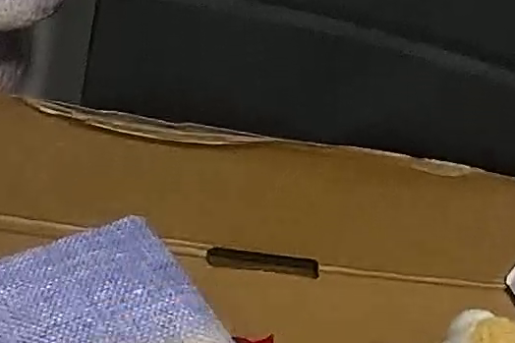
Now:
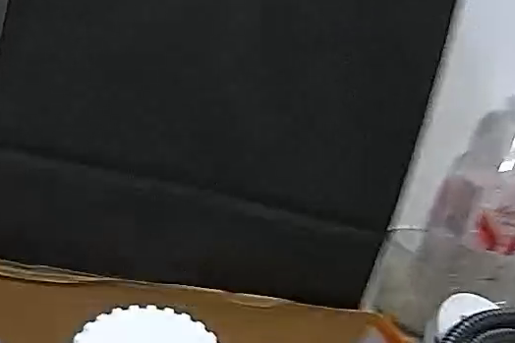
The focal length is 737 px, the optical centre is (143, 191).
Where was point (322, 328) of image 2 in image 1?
[513, 204]
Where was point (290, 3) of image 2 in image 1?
out of view
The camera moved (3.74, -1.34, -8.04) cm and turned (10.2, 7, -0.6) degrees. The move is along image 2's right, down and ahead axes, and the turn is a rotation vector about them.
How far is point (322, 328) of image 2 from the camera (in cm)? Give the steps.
Same point in image 1: (513, 204)
Lens distortion: too large to triangulate
Estimated depth ≈ 45.0 cm
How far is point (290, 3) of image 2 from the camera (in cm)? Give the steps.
Same point in image 1: out of view, so can't triangulate
Estimated depth ≈ 40.3 cm
